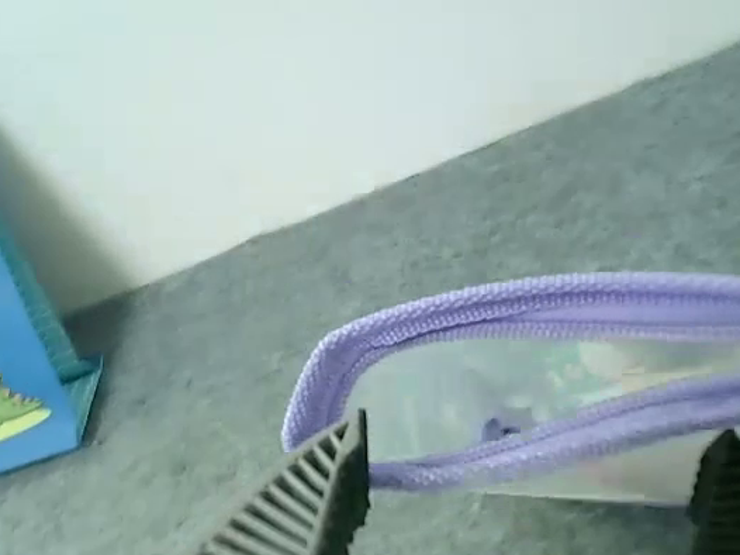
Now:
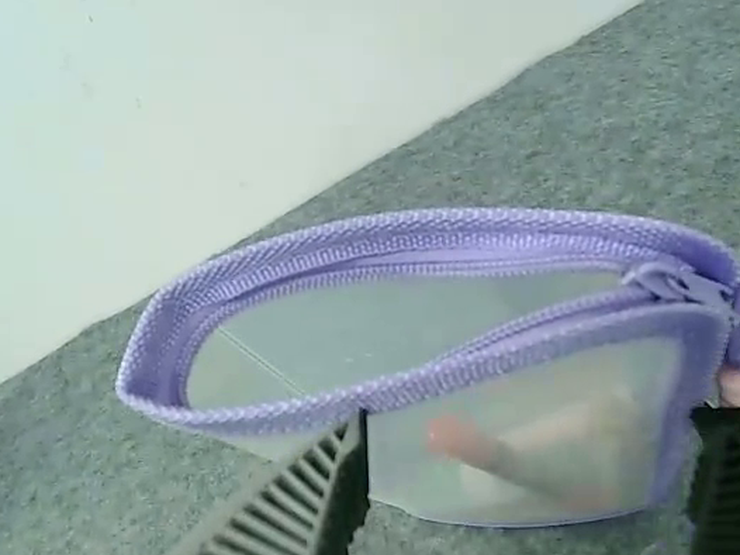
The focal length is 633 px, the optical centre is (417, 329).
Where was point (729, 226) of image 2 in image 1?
out of view
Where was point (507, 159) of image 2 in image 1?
[711, 133]
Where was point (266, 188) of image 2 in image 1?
[446, 127]
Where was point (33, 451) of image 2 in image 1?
[194, 341]
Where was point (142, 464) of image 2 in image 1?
[291, 373]
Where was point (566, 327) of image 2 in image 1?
moved
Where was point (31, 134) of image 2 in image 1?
[243, 40]
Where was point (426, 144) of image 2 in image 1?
[621, 104]
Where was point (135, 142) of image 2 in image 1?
[334, 63]
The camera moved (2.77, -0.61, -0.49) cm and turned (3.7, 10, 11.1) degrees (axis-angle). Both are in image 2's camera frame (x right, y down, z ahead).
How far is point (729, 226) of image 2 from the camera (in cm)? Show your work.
Same point in image 1: out of view, so can't triangulate
Estimated depth ≈ 37.1 cm
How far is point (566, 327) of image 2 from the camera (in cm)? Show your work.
Same point in image 1: it moved, so can't triangulate
Estimated depth ≈ 11.3 cm
